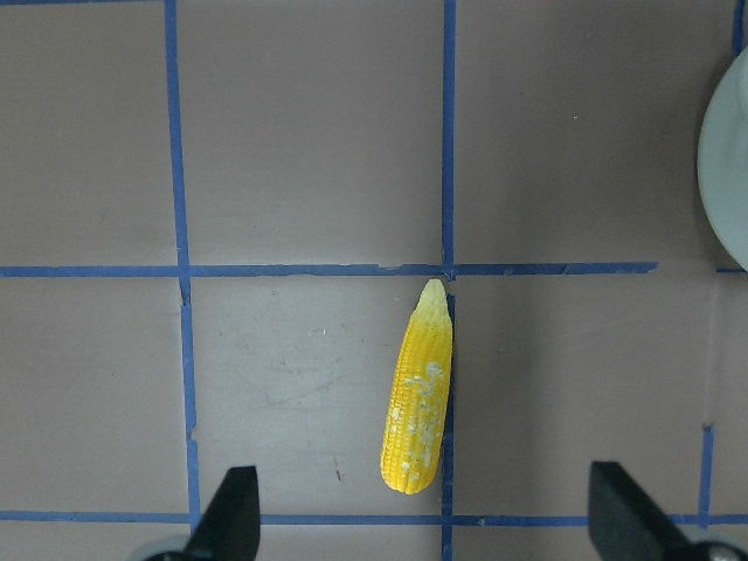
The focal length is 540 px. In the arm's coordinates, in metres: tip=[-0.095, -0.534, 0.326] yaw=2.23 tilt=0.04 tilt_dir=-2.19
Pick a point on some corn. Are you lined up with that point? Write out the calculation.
Corn: at (416, 414)
Spot straight below the gripper: (398, 319)
Gap right in the picture ≈ 0.013 m
Gap up in the picture ≈ -0.075 m
Picture right, in the arm's axes = (cos(yaw), sin(yaw)) = (cos(2.23), sin(2.23)) = (-0.612, 0.790)
Picture up, in the arm's axes = (-sin(yaw), cos(yaw)) = (-0.790, -0.612)
Move = gap right * picture right + gap up * picture up = 0.013 * (-0.612, 0.790) + (-0.075) * (-0.790, -0.612) = (0.051, 0.056) m
Goal = tip + move = (-0.095, -0.534) + (0.051, 0.056) = (-0.044, -0.478) m
Distance to move = sqrt(0.051^2 + 0.056^2) = 0.076 m
Lined up (within 0.02 m)? 0.076 >= 0.02, so no
